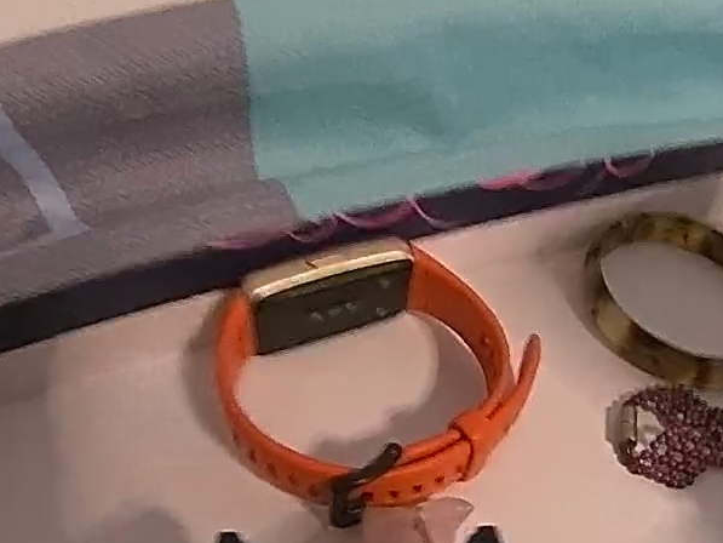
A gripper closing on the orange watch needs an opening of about 6.6 cm.
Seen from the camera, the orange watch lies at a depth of 17.2 cm.
